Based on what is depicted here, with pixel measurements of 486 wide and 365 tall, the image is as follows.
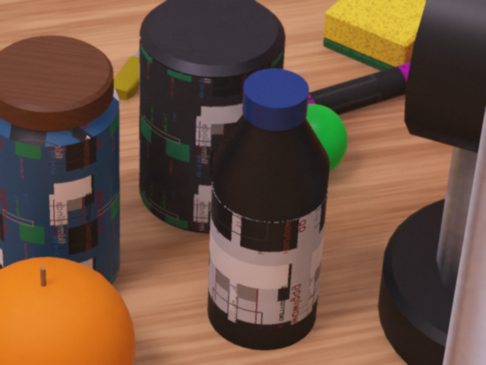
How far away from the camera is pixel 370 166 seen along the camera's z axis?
3.286 feet

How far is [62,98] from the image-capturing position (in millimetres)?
826

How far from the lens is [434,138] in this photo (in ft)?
2.675

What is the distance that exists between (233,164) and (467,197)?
0.110 m

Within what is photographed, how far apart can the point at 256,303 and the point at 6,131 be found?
0.146m

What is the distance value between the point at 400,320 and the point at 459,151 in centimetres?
9.3

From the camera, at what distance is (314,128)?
3.169ft

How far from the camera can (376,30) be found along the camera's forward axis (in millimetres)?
1057

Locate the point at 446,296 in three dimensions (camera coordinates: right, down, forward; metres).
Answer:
(0.099, 0.055, 0.871)

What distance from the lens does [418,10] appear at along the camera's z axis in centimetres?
107.4

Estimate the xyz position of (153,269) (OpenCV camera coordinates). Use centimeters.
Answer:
(-4.6, 4.5, 92.9)

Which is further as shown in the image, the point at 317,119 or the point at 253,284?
the point at 317,119

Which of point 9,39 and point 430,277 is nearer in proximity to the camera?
point 430,277

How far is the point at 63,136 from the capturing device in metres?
0.832

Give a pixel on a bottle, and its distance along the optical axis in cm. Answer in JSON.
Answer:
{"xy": [267, 217], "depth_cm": 83.2}

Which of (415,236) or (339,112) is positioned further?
(339,112)

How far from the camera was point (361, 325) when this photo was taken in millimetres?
904

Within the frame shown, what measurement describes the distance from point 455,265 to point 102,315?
0.176m

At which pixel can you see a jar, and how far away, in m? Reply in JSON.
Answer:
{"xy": [59, 154], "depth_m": 0.834}
